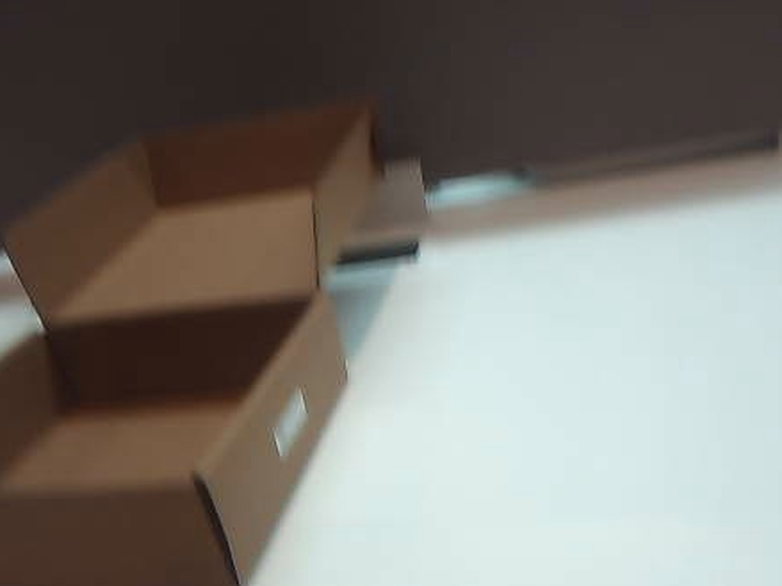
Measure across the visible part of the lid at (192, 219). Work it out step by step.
Actual size ≈ 23.6 cm
Opposite edges: (8, 247), (367, 193)
Size in pixels = √((367 − 8)² + (247 − 193)²) = 363 px
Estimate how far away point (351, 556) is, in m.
0.36
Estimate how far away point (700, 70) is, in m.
0.68
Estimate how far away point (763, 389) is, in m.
0.41
